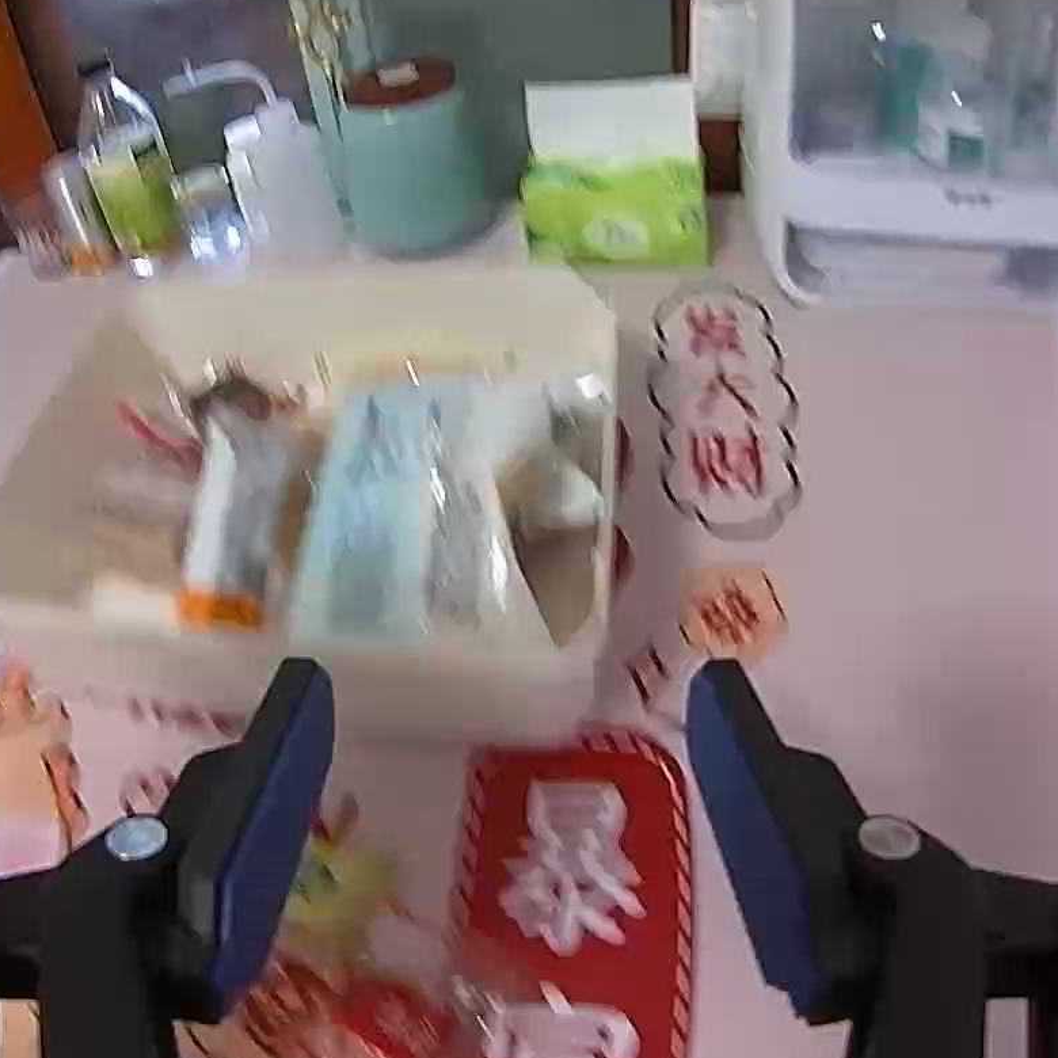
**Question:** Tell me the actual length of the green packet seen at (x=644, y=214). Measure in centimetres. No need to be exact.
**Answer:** 13 cm

